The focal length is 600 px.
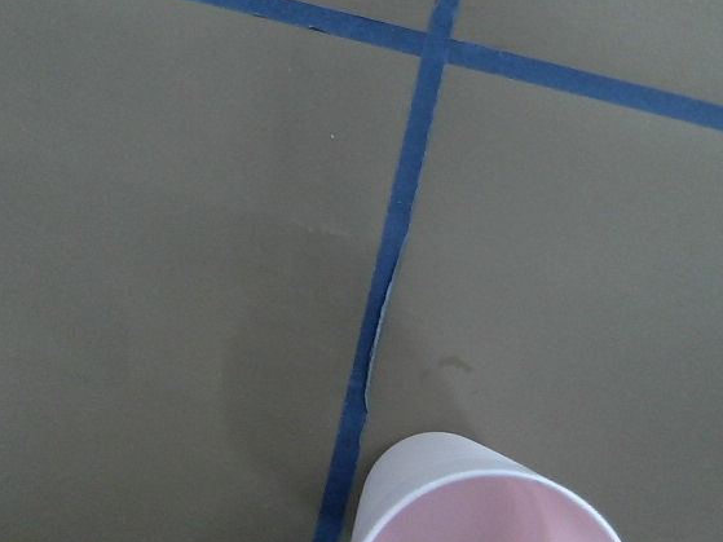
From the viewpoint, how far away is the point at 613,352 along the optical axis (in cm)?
23.7

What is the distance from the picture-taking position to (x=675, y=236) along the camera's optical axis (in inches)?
9.44

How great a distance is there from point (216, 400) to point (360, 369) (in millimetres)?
56

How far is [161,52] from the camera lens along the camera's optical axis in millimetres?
232

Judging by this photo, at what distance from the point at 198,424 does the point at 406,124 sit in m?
0.141

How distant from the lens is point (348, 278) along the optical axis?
0.233 m

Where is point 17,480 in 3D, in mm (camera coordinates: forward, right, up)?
(225, -130, -79)

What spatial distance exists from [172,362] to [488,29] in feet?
0.588

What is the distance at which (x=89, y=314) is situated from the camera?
0.228m

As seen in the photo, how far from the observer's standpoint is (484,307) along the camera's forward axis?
23.5cm

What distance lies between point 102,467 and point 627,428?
20.3cm

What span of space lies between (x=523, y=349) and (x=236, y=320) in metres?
0.112

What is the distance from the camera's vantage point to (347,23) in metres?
0.235

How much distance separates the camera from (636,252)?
239 millimetres

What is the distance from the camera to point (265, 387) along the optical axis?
230 millimetres

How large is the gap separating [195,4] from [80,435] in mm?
172

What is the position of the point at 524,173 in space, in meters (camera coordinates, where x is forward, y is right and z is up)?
(0.238, 0.064, 0.038)

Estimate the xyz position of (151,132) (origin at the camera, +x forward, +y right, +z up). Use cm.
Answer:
(23.1, -8.1, 5.3)
